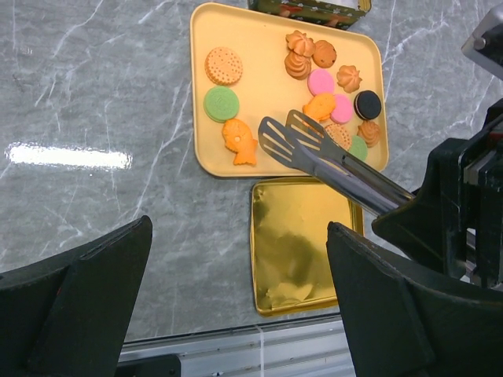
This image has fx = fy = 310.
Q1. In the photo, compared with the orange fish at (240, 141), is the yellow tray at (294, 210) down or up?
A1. Down.

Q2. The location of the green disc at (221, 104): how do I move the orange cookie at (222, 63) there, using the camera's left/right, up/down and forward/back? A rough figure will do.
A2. 0.00 meters to the left, 0.05 meters down, 0.00 meters back.

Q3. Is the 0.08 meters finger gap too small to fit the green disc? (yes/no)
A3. No.

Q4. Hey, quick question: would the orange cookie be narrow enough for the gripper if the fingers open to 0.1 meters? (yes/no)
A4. Yes.

